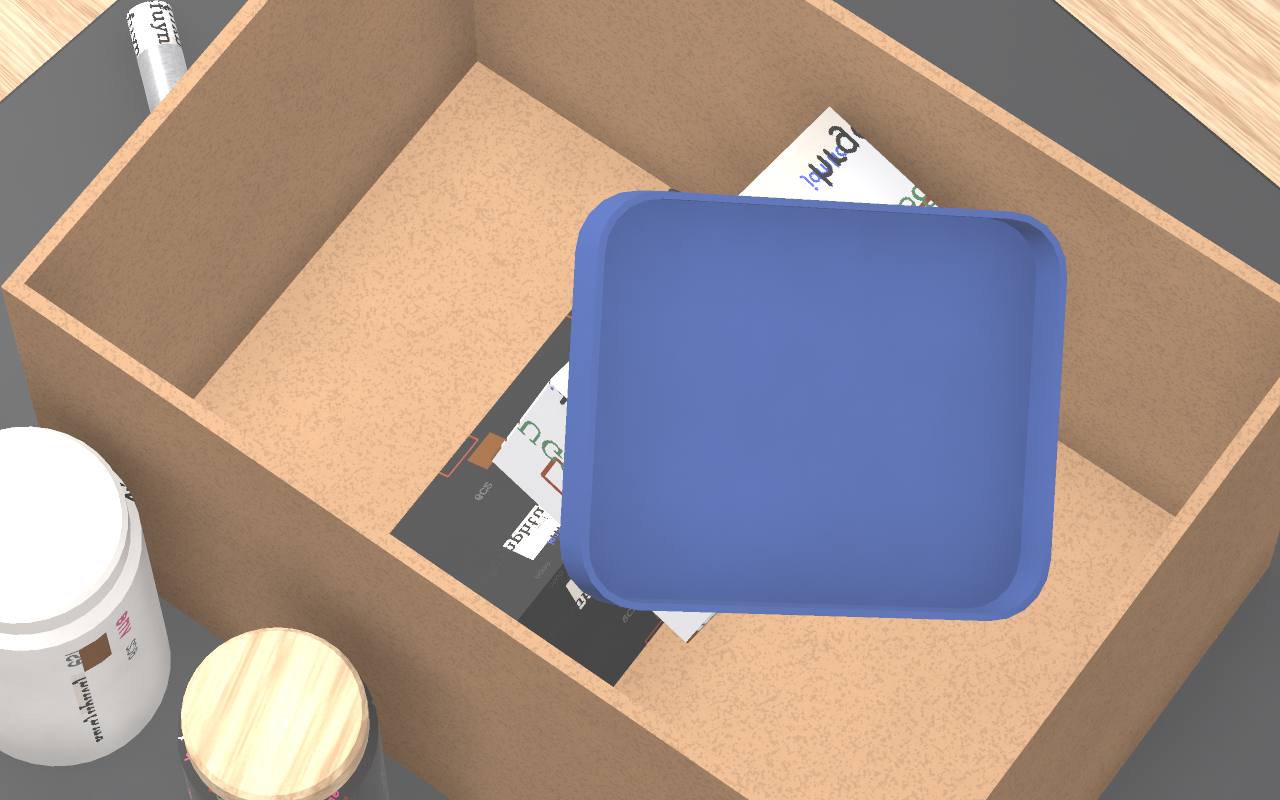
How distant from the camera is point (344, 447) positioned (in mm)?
1976

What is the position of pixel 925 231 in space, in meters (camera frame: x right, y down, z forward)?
(0.099, -0.058, 1.770)

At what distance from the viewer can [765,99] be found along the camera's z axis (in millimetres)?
1897

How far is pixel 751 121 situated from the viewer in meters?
1.921

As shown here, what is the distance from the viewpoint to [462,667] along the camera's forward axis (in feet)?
5.823

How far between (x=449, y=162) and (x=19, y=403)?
0.639ft

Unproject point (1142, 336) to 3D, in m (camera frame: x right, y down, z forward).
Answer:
(0.182, -0.023, 1.853)

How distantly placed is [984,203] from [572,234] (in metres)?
0.223

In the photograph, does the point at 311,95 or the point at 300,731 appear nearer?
the point at 300,731

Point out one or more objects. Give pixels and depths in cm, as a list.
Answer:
- tray (812, 407): 176.0 cm

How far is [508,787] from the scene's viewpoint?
1858 mm

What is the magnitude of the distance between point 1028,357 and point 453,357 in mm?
293

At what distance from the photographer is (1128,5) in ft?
9.923

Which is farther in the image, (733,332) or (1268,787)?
(1268,787)

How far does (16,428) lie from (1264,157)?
1.307m

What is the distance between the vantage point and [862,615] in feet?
5.730

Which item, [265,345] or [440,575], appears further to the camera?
[265,345]

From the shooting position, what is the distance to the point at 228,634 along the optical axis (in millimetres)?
1935
